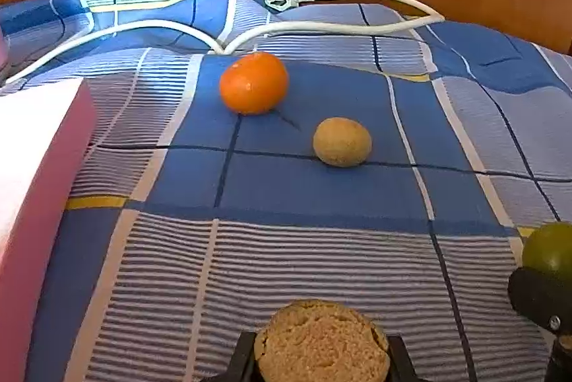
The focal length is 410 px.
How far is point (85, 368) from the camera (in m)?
0.112
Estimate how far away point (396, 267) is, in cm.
15.8
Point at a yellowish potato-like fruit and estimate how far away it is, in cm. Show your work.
Pixel: (339, 141)
Opposite edges: (313, 142), (371, 142)
Size in pixels = 371 - 313 = 58 px
Physical size ≈ 2.9 cm
Depth = focal length × physical size / size in pixels = 410 × 2.9 / 58 = 20.5 cm
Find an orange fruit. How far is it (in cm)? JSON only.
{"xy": [254, 82], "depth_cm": 21.3}
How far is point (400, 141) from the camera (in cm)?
22.4
